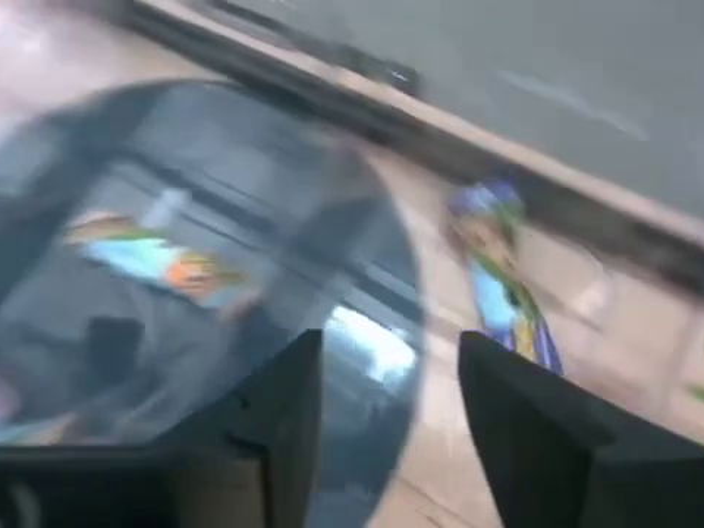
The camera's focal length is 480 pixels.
1. Is point <429, 407> or point <402, 71> the nearer one?
point <429, 407>
2. Depth ordering question: point <659, 38> in front of point <594, 272> relative to the camera?
no
3. How much distance separates the camera from point <613, 206>, in cm?
27.6 centimeters
4. Say the depth of point <659, 364>. (in cm)
26.0 centimeters
